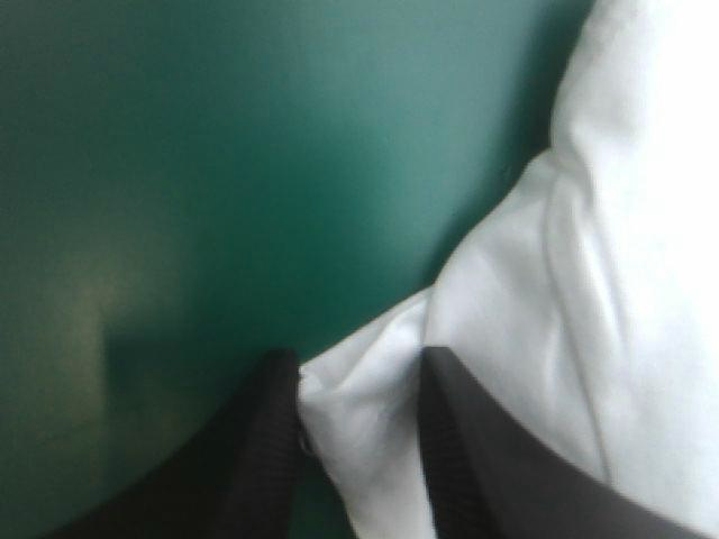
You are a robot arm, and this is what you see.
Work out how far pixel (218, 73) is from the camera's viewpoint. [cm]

10.8 cm

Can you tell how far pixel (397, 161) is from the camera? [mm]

113 mm

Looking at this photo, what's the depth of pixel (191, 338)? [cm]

11.5 cm

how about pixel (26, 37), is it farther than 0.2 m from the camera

no

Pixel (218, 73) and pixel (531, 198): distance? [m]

0.070 m

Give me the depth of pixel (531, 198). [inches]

4.7 in

